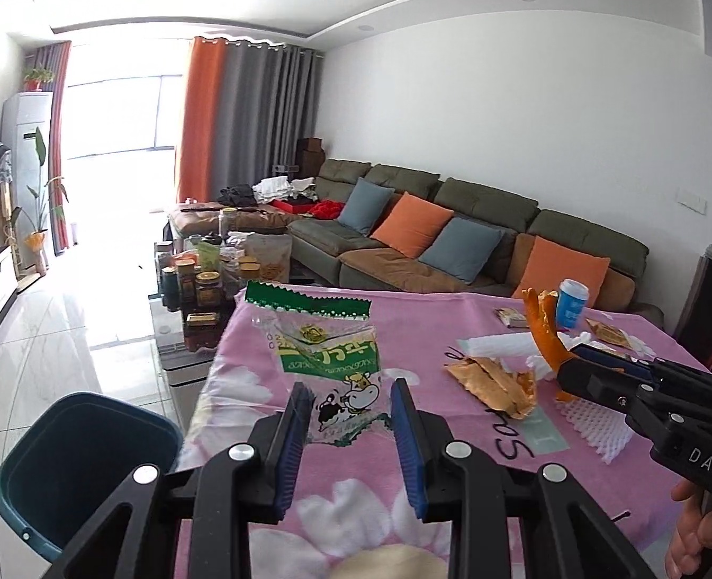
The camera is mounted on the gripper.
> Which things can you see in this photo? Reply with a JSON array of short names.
["plastic wrapper", "pink floral tablecloth", "trash bin", "sofa", "cushions", "curtains", "jars", "blue cup", "crumpled gold wrapper", "orange peel", "white foam net", "potted plants", "second gripper"]
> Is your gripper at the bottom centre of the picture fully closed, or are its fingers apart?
Fingers apart, holding a wrapper
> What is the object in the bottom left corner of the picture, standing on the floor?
It is an empty-looking dark teal plastic bin.
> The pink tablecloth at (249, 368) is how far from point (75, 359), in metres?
approx 1.63 metres
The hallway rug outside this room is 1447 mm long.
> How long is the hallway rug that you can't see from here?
1447 mm
